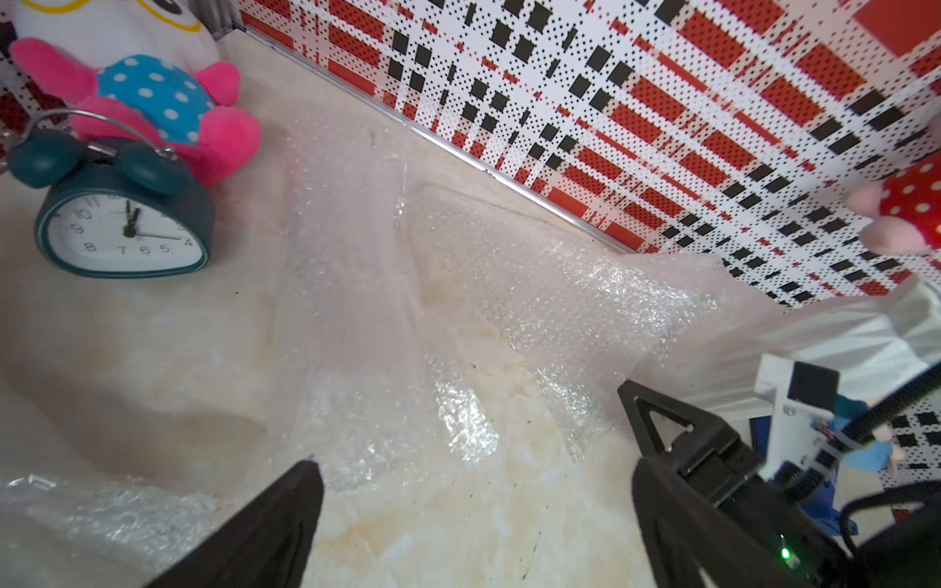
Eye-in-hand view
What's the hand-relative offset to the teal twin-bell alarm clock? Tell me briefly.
I'd say 0.233 metres to the left, 0.030 metres up and 0.155 metres forward.

